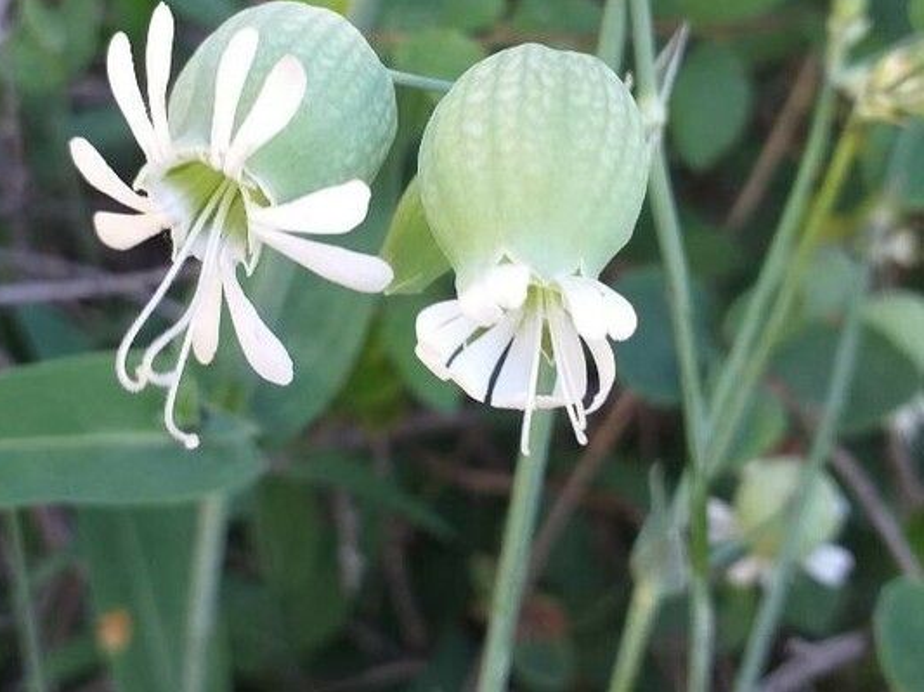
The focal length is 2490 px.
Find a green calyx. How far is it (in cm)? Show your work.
Position in the image: (534, 163)
Edge pixels: (448, 259), (614, 75)
Apparent size = sqrt((614 - 448)^2 + (259 - 75)^2) = 248 px
Physical size ≈ 1.6 cm
Distance = focal length * physical size / apparent size = 2490 * 1.6 / 248 = 16.1 cm
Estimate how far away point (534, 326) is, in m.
0.162
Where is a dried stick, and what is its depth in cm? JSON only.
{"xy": [66, 288], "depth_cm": 23.6}
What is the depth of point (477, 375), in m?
0.156
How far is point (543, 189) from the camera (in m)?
0.156
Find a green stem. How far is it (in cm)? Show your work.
Position in the image: (774, 269)
Edge pixels: (708, 470), (832, 89)
Apparent size = sqrt((832 - 708)^2 + (470 - 89)^2) = 401 px
Physical size ≈ 3.2 cm
Distance = focal length * physical size / apparent size = 2490 * 3.2 / 401 = 19.9 cm
